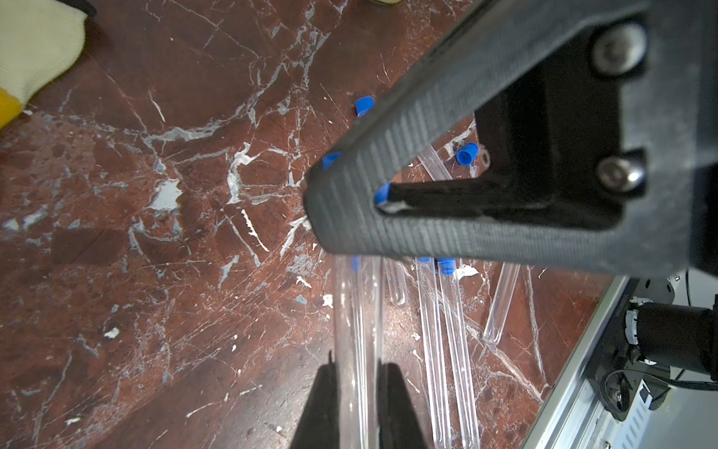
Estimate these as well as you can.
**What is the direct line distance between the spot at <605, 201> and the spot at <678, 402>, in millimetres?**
It's about 539 millimetres.

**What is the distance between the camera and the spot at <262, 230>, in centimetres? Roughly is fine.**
It's roughly 20 centimetres from the lens.

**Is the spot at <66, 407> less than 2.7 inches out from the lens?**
no

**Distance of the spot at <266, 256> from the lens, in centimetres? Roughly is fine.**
20 centimetres.

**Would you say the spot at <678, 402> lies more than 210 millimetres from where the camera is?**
yes

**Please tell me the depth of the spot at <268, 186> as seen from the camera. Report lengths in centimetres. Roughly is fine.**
It's about 21 centimetres away.

